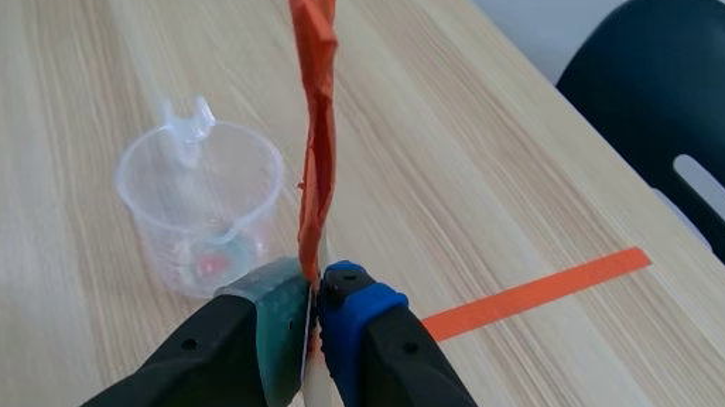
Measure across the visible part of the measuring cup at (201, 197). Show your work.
True size ≈ 10.0 cm
Endpoints: (149, 258), (257, 134)
Size in pixels = √((257 − 149)² + (258 − 134)²) = 164 px
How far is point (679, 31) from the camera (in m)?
0.583
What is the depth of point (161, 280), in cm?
37.0
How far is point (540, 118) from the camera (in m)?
0.537
